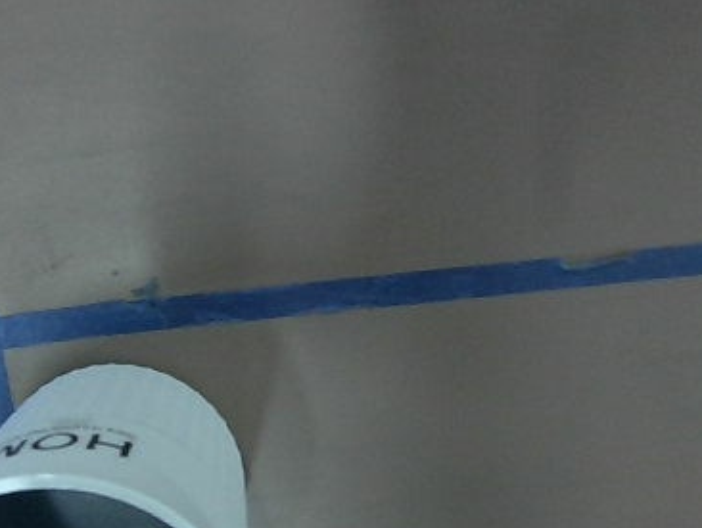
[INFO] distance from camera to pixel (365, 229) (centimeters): 22.9
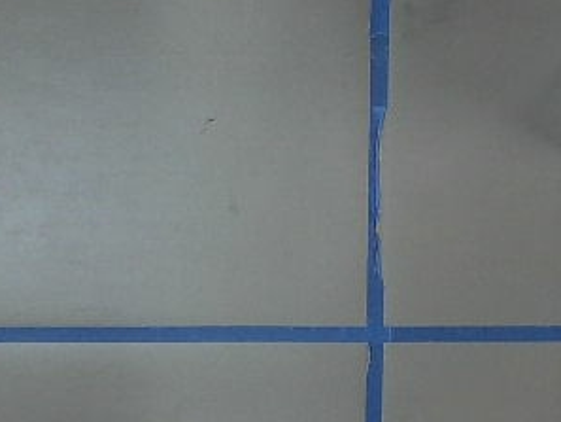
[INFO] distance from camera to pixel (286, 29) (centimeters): 46.9
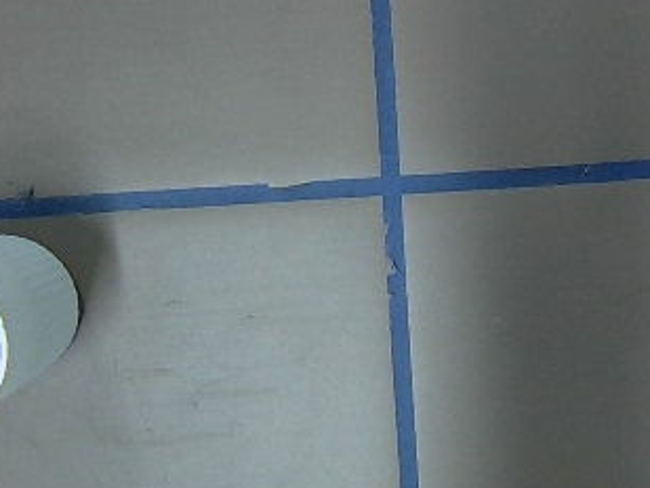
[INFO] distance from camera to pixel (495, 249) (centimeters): 49.8
